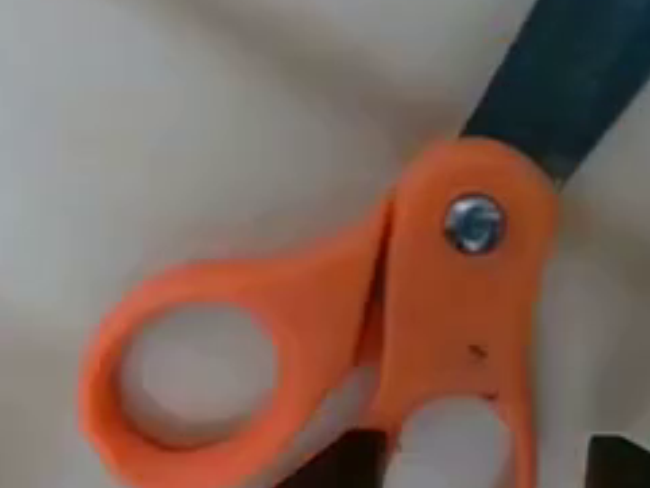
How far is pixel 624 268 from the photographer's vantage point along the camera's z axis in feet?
0.303

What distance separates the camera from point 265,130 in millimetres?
93

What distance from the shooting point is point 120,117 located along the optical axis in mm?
94

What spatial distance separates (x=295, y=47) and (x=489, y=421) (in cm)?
4.8

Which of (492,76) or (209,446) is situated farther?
(209,446)

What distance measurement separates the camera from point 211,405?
10.6cm

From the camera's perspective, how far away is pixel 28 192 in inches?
3.88

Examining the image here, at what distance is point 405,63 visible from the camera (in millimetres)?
88

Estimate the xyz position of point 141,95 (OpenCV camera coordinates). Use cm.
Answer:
(-1.8, -1.5, 9.3)

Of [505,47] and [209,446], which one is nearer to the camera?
[505,47]

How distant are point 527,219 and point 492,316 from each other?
0.011 m

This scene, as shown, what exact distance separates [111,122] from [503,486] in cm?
6.2

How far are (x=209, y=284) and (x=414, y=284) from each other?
0.88 inches

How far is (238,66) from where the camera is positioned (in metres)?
0.090

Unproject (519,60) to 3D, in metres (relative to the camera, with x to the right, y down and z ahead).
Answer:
(0.019, -0.018, 0.086)

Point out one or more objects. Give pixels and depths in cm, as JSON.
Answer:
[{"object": "orange scissors", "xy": [443, 270], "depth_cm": 9.1}]

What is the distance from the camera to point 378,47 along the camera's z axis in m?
0.088
